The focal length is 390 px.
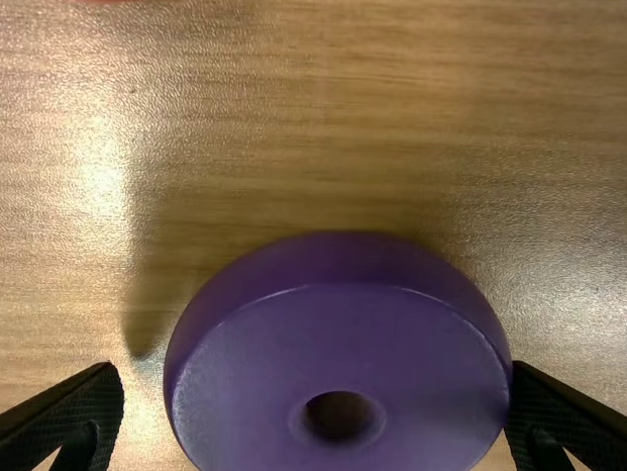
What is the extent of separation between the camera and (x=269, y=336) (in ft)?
0.24

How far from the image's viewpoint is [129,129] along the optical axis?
0.244ft

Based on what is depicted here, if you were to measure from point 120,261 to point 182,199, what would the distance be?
0.072 ft

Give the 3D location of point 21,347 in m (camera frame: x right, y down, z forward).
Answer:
(-0.075, 0.029, 0.098)

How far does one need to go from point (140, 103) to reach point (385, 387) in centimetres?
7.3

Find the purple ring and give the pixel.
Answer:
(337, 350)

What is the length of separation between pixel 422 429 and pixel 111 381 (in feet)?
0.23

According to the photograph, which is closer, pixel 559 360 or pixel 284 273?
pixel 284 273

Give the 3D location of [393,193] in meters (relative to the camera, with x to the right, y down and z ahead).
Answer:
(0.016, -0.009, 0.082)

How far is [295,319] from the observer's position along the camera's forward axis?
0.07 m

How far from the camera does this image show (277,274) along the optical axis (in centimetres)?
7.3

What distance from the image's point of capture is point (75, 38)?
0.221 ft

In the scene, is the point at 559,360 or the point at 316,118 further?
the point at 559,360

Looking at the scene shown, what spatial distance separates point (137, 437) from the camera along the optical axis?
0.375 feet

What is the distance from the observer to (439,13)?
0.221 feet

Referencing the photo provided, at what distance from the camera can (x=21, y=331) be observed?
0.10 metres

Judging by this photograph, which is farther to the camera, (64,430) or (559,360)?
(559,360)

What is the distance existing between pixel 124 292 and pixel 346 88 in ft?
0.22
